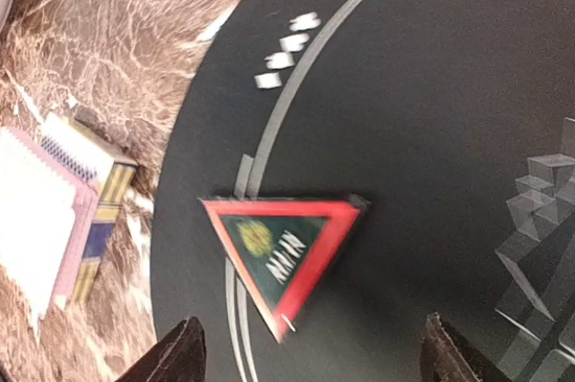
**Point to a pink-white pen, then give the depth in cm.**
I can't answer that: there isn't a pink-white pen in the photo.

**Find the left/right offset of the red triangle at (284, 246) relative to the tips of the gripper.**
1.1 cm left

